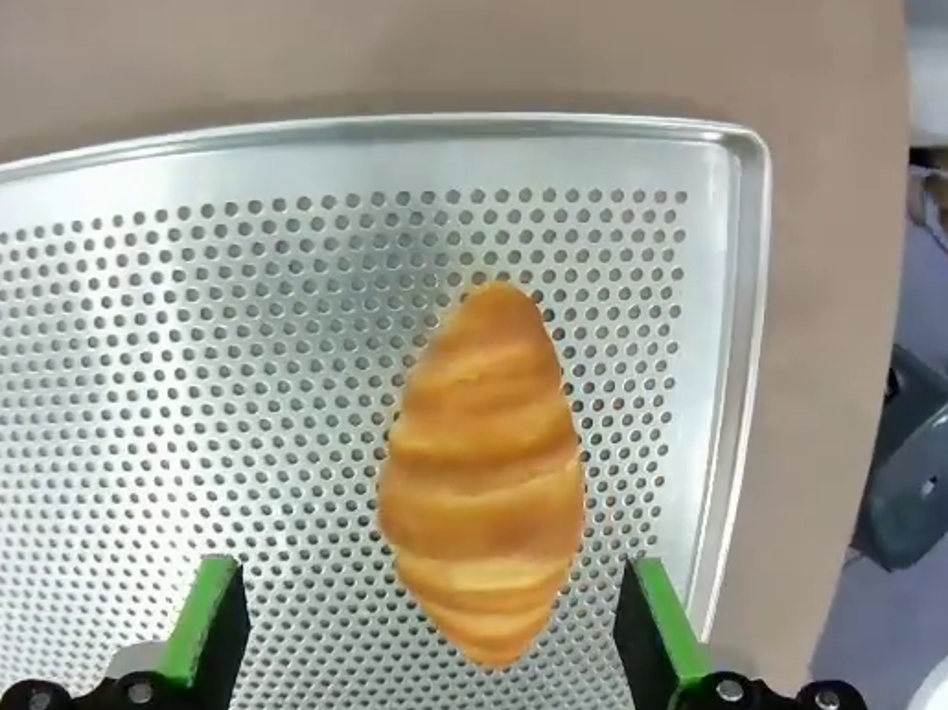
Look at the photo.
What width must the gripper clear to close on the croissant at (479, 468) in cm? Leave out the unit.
6.6

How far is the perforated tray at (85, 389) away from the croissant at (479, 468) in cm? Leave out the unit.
14.8

